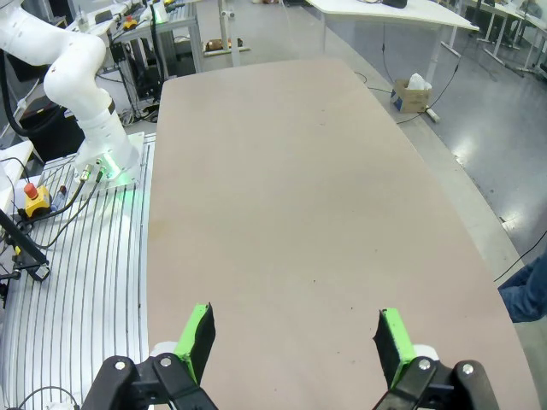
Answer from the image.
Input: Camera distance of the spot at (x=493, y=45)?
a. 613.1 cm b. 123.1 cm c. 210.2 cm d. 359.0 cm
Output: d. 359.0 cm
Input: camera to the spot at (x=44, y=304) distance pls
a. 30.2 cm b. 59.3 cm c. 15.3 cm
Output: b. 59.3 cm
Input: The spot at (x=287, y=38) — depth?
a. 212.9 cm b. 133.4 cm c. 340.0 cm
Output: c. 340.0 cm
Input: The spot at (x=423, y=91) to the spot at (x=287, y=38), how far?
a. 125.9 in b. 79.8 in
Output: b. 79.8 in
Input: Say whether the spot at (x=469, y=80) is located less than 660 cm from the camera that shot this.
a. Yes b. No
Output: a. Yes
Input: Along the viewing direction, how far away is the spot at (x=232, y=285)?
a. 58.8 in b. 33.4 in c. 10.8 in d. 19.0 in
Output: d. 19.0 in
